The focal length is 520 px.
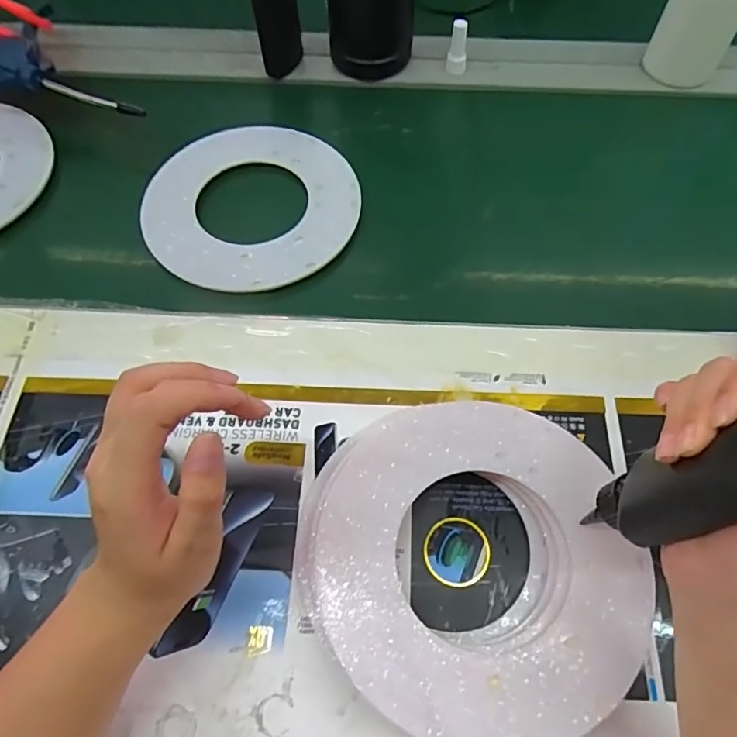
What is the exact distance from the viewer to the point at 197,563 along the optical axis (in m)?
0.239

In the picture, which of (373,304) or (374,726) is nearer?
(374,726)

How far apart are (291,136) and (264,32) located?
0.336ft

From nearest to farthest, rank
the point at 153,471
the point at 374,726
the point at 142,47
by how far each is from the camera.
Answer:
the point at 153,471, the point at 374,726, the point at 142,47

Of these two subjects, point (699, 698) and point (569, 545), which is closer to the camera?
point (699, 698)

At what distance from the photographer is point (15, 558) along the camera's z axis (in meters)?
0.354

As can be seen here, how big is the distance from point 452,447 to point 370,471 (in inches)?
2.20

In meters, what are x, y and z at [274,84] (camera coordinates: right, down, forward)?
(-0.101, -0.309, 0.581)

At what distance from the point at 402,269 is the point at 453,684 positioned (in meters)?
0.315

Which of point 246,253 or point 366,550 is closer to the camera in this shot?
point 366,550

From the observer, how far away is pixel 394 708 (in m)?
0.273

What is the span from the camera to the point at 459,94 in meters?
0.563

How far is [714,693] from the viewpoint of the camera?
21.2 cm

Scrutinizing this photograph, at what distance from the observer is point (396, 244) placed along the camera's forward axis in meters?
0.466

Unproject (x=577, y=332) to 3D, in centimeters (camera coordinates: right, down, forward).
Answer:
(16.9, -2.9, 41.8)

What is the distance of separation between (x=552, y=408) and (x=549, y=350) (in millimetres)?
51

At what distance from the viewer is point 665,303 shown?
0.420 meters

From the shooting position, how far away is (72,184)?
52.4 cm

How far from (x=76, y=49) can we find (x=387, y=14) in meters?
0.331

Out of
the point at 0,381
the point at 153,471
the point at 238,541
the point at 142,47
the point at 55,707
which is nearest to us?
the point at 153,471

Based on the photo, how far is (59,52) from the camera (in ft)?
1.842

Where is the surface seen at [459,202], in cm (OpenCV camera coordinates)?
(8.5, -15.3, 48.5)

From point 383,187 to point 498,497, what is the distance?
30.1 centimetres
